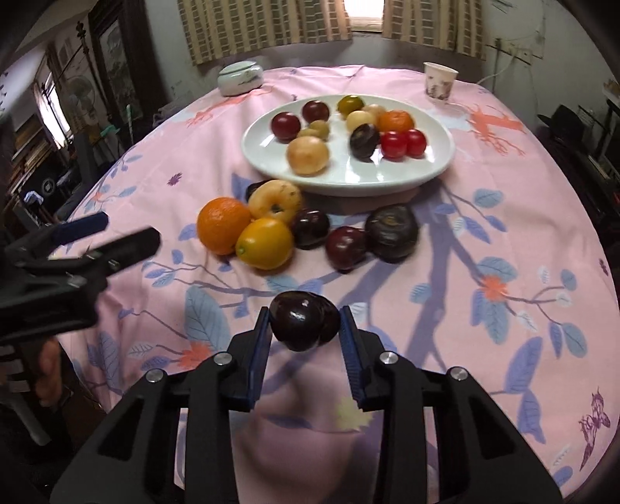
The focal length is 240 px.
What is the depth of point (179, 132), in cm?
41.7
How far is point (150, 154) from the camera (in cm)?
37.5
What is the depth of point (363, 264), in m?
0.176
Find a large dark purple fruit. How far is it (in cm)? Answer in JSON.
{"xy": [392, 230], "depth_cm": 16.6}
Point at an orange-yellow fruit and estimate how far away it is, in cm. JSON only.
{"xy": [223, 221], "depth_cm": 16.7}
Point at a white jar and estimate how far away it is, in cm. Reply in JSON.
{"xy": [240, 77], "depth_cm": 49.4}
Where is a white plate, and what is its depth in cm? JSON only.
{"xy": [347, 175], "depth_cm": 23.3}
